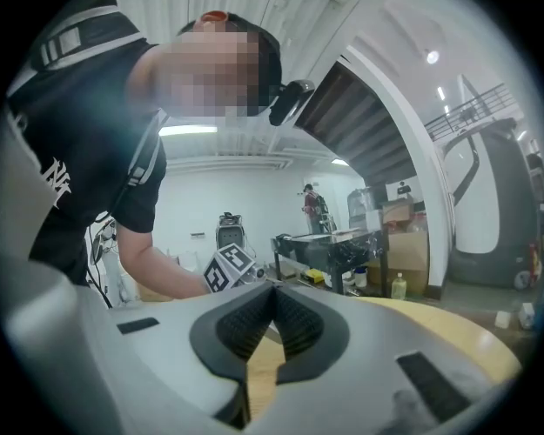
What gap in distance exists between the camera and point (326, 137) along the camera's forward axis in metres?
2.034

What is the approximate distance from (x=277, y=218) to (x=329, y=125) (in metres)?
2.200

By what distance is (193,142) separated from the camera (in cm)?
218.8

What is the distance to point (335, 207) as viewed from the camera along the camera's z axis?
3.730m

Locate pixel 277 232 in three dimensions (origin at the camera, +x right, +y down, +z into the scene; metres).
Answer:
(0.123, 0.360, 3.073)

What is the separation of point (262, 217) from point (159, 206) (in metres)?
2.333

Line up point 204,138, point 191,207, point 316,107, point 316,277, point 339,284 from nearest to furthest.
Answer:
point 339,284, point 316,277, point 316,107, point 204,138, point 191,207

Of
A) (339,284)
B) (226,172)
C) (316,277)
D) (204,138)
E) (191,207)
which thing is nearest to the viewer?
(339,284)

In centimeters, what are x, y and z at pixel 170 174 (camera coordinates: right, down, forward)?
(-231.6, -97.7, 247.2)

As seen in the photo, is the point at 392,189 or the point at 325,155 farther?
the point at 325,155

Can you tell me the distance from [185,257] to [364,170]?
3.872 metres

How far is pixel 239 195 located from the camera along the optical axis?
9.589 feet

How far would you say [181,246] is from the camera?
2.379 meters

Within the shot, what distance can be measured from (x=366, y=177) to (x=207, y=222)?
11.612 ft

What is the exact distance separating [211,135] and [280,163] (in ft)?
5.644

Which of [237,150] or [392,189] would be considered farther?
[237,150]

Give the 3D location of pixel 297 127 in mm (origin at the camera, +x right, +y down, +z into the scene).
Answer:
(439, -1579, 2009)

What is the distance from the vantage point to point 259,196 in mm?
3067

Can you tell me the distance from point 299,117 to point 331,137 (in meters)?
0.666

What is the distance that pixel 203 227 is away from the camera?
2.584m

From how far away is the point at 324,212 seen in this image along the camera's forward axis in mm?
2733

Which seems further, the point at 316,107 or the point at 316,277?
the point at 316,107

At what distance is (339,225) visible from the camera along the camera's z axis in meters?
3.710
